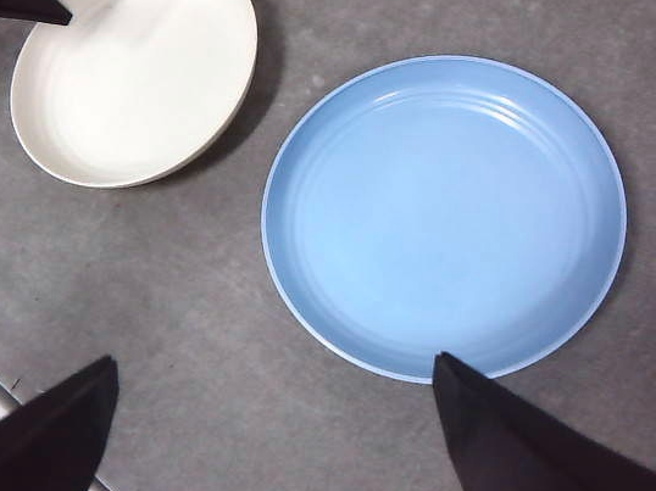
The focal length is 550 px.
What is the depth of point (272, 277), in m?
0.354
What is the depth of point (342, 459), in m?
0.310
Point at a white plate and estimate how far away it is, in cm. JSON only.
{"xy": [123, 93], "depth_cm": 42.7}
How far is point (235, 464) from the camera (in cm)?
32.3
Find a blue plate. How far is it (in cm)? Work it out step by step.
Position in the image: (445, 205)
Opposite edges: (262, 219), (624, 219)
Size in pixels = 624 − 262 = 362 px
Physical size ≈ 19.8 cm
Depth = focal length × physical size / size in pixels = 550 × 19.8 / 362 = 30.1 cm
